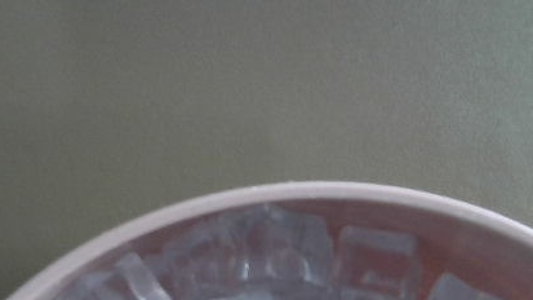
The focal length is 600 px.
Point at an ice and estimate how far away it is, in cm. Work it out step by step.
Pixel: (378, 269)
Endpoints: (335, 267), (419, 279)
Apparent span = √((419 - 335)² + (279 - 267)²) = 85 px
Actual span ≈ 2.6 cm
Distance from the camera = focal length × actual span / apparent span = 600 × 2.6 / 85 = 18.4 cm
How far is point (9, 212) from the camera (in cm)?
22.8
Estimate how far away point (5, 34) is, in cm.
22.4
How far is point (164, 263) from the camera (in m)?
0.17
